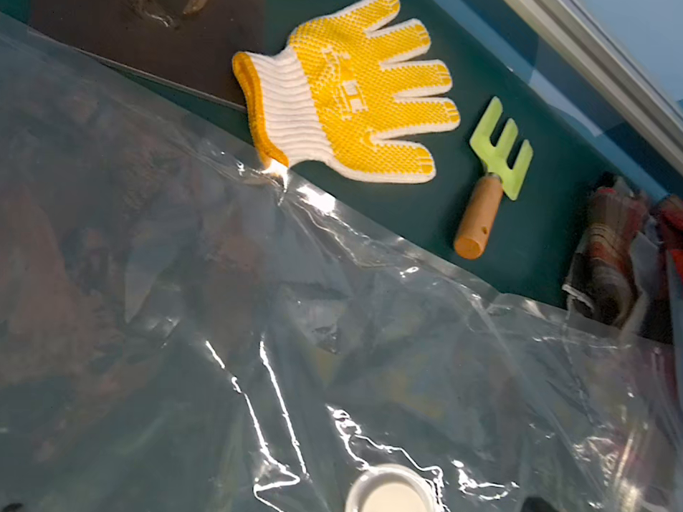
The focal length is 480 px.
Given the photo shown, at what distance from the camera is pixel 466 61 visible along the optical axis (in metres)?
0.446

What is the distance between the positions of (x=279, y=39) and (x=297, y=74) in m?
0.029

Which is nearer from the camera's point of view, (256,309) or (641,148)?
(256,309)

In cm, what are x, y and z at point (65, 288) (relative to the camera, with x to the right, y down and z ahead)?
(-12.5, 1.4, 20.4)

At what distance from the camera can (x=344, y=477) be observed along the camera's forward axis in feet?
0.933

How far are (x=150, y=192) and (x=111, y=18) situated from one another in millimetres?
96

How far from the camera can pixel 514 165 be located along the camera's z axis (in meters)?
0.450

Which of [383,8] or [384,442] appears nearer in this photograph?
[384,442]

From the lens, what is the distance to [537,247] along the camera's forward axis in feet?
1.489

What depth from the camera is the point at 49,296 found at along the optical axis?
20.0 cm

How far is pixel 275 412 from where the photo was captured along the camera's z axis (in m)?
0.265

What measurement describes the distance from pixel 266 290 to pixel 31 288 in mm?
121

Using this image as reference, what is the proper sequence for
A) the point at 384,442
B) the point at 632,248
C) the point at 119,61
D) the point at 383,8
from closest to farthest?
the point at 119,61, the point at 384,442, the point at 383,8, the point at 632,248

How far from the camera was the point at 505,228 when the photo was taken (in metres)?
0.430

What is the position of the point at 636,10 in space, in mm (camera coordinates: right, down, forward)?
(277, -222, 485)

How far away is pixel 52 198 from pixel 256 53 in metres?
0.153

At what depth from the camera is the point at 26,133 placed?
20.5cm

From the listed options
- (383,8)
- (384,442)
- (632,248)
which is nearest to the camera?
(384,442)

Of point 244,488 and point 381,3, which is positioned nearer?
point 244,488

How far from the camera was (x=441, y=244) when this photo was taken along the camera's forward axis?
378mm

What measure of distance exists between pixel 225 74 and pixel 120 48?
6.3cm

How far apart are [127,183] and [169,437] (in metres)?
0.118

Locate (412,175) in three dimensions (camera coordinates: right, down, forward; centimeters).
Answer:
(5.0, -5.7, 36.7)
